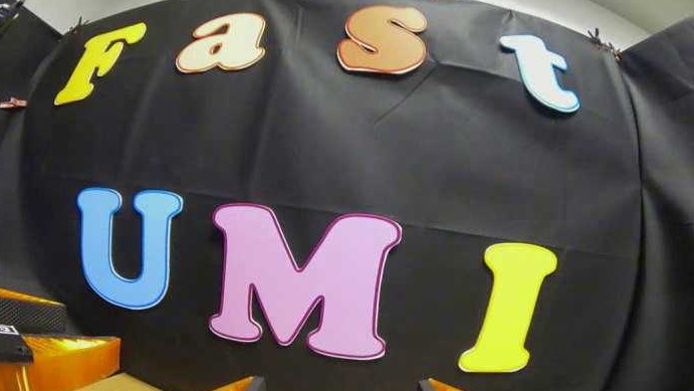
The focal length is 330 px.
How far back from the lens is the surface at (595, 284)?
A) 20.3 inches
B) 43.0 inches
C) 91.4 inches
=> A) 20.3 inches
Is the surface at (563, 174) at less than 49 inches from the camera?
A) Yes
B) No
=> A) Yes
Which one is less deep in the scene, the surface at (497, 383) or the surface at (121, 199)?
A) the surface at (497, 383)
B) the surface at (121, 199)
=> A) the surface at (497, 383)
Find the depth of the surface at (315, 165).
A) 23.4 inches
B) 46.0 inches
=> A) 23.4 inches
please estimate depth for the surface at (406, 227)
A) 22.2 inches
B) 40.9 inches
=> A) 22.2 inches
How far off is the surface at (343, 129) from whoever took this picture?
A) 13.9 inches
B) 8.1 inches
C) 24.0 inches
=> C) 24.0 inches
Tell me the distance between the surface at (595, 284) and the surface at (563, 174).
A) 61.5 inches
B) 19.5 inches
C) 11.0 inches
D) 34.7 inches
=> C) 11.0 inches
